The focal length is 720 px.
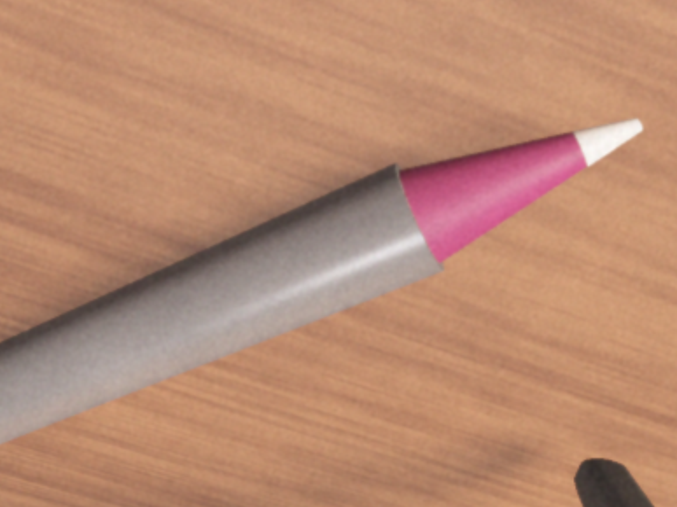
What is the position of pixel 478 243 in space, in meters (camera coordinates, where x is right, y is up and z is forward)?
(0.018, 0.001, 0.101)

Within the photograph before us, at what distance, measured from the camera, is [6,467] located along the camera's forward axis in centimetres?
12.5

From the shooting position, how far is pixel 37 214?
0.095 m

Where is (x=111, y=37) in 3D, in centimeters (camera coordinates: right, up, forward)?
(-2.7, 2.5, 8.2)

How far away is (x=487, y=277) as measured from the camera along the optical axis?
10.5 centimetres

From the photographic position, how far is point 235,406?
0.118 m

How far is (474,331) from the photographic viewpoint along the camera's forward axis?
0.362 ft

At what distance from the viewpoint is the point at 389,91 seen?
3.46 inches

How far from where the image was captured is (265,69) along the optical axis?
0.085 meters

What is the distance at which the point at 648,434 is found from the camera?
0.124 meters
